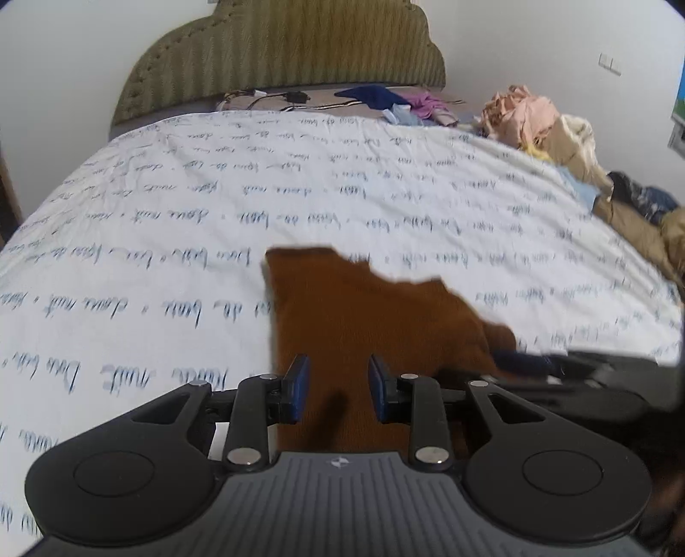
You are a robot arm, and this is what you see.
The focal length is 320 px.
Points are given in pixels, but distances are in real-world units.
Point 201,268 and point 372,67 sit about 162.4 cm from each other.
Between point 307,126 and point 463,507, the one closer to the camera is point 463,507.
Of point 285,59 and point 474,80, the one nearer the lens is point 285,59.
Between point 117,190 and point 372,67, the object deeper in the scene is point 372,67.
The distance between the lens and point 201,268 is 28.3 cm.
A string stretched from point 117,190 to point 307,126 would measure 37.1 cm.
